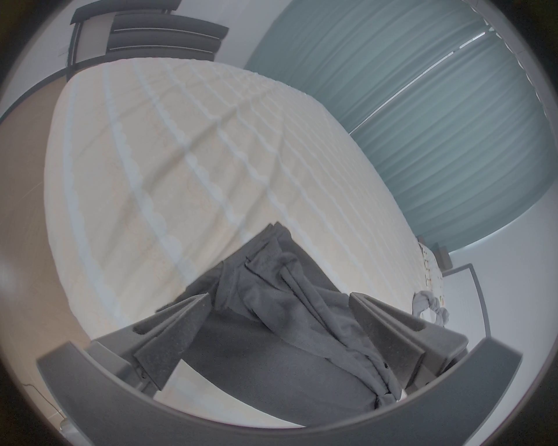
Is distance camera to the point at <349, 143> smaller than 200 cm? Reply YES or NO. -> YES
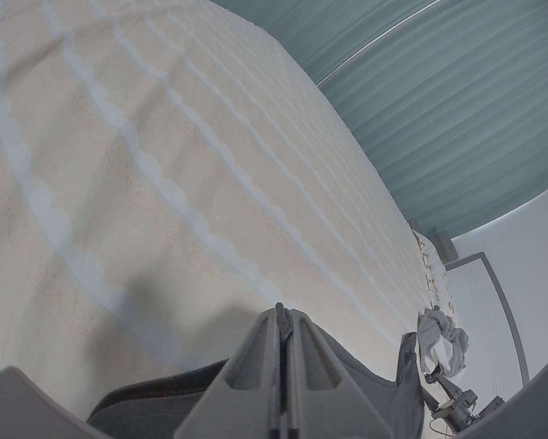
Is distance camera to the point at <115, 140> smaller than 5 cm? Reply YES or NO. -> NO
